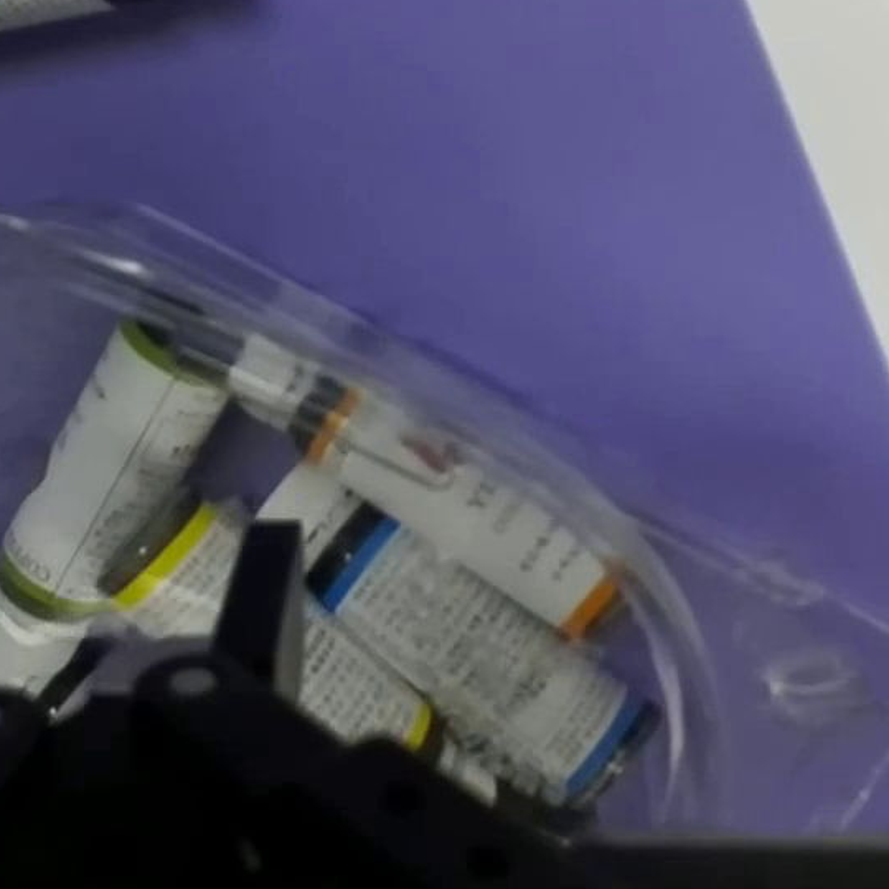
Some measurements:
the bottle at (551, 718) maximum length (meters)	0.079
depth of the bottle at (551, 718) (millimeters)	212
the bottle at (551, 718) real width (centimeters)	2.3
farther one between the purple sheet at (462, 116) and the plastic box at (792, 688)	purple sheet
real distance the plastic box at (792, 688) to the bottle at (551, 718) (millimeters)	61
